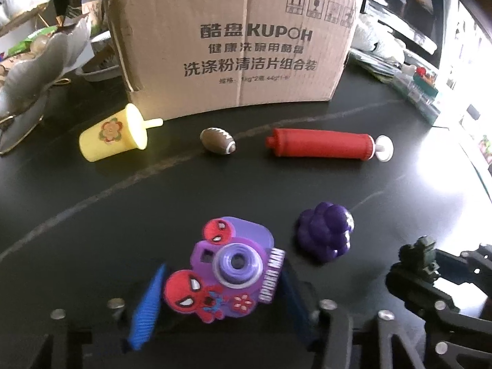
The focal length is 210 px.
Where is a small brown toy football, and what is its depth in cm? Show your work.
Pixel: (217, 141)
Edge pixels: (200, 141), (234, 141)
Apparent size = 234 - 200 = 34 px
Actual size ~ 2.7 cm
Depth = focal length * actual size / apparent size = 210 * 2.7 / 34 = 16.7 cm
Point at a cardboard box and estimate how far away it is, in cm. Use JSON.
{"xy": [200, 41], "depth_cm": 12.7}
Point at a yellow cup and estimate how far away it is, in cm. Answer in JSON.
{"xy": [122, 131], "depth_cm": 14.6}
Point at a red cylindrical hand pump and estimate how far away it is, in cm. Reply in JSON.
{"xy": [287, 142], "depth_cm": 15.3}
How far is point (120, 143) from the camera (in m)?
0.15
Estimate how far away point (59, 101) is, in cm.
25.7
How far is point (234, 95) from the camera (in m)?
0.19
